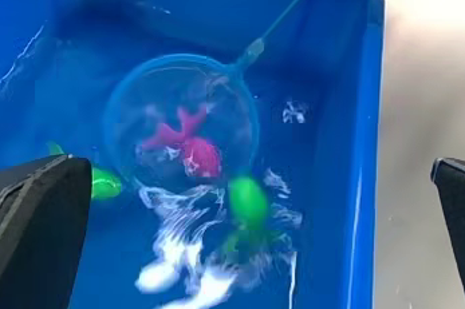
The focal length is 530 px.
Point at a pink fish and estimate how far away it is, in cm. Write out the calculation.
Pixel: (200, 157)
Edges: (181, 157), (207, 110)
Span in pixels = sqrt((207 - 181)**2 + (157 - 110)**2) = 54 px
True span ~ 2.5 cm
Depth = focal length * true span / span in pixels = 530 * 2.5 / 54 = 24.5 cm
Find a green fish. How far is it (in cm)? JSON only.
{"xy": [107, 185], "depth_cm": 21.1}
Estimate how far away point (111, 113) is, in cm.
23.1
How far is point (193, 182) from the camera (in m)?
0.226
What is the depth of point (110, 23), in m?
0.297
